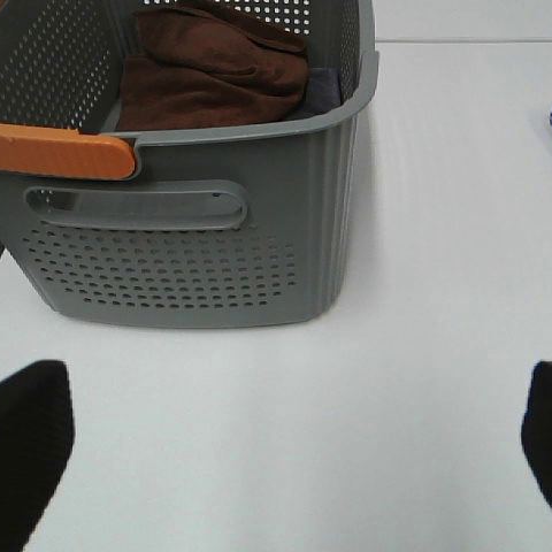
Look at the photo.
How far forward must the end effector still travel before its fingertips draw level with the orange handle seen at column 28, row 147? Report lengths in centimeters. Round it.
21 cm
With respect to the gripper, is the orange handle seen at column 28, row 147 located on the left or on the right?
Left
